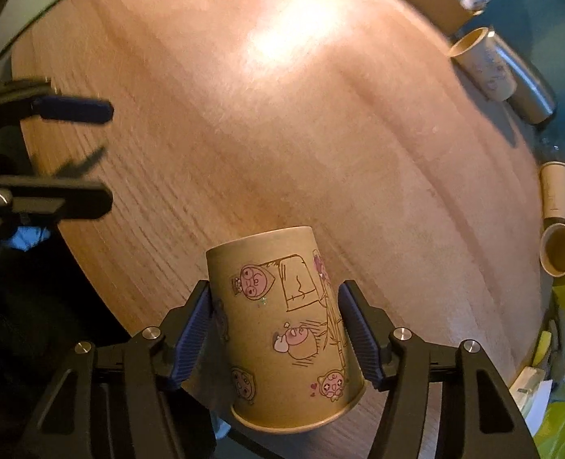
Input: Quick one: depth of the point at (x=229, y=178)? I need it in meters. Digits only.
Output: 0.153
Input: Could you tell me how far apart the cup seen at (x=288, y=327) and the point at (x=97, y=67) really are? I need it in meters. Digits only.
Output: 0.242
Input: Need depth of the cup seen at (x=288, y=327) from the camera. I need it in meters. Digits only.
Output: 0.085
Input: how far away is the point at (x=120, y=154) from the camera in this shot
I need it in meters. Digits only.
Output: 0.140
Input: Please report the distance between the lens and the point at (x=226, y=408). I need it in meters. Digits only.
Output: 0.141
